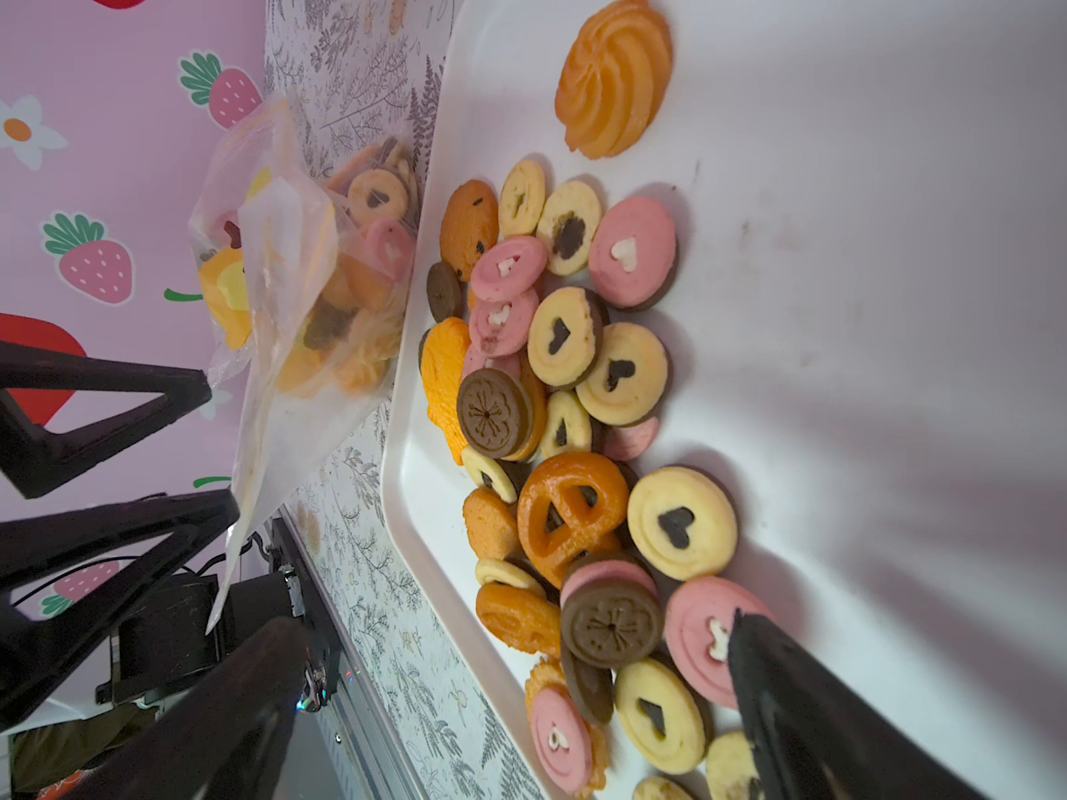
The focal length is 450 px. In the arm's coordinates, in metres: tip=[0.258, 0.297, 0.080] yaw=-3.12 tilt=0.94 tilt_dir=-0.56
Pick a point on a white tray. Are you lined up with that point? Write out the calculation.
White tray: at (907, 318)
Going straight down, the gripper lands at: (663, 576)
Offset right in the image ≈ 0.053 m
Offset up in the image ≈ 0.066 m
Image right, in the arm's axes = (cos(yaw), sin(yaw)) = (cos(-3.12), sin(-3.12)) = (-1.000, -0.022)
Image up, in the arm's axes = (-sin(yaw), cos(yaw)) = (0.022, -1.000)
Move = offset right · image right + offset up · image up = 0.053 · (-1.000, -0.022) + 0.066 · (0.022, -1.000) = (-0.052, -0.067) m
New position = tip + move = (0.258, 0.297) + (-0.052, -0.067) = (0.206, 0.230) m
Length of the move = √((-0.052)² + (-0.067)²) = 0.085 m
Lined up (within 0.02 m)? 0.085 ≥ 0.02, so no
